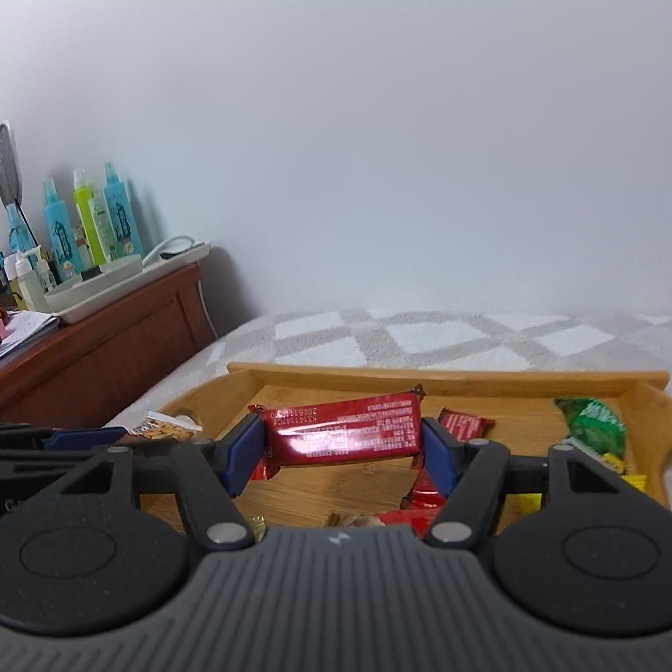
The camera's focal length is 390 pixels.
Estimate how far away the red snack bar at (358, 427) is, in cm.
14.6
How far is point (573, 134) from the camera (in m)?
0.351
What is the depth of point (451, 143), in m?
0.420
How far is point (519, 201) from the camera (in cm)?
41.7
